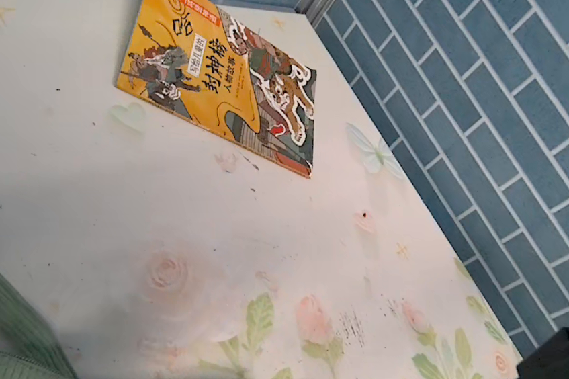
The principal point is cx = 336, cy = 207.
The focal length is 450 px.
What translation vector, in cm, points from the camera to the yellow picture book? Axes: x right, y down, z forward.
-13.6, -18.2, 50.1

